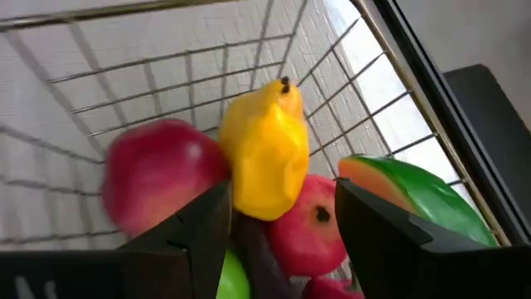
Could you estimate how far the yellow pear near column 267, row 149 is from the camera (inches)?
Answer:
It's about 5.5 inches away.
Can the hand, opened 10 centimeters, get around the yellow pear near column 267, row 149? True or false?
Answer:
true
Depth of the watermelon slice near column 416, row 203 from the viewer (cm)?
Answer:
Looks like 12.6 centimeters.
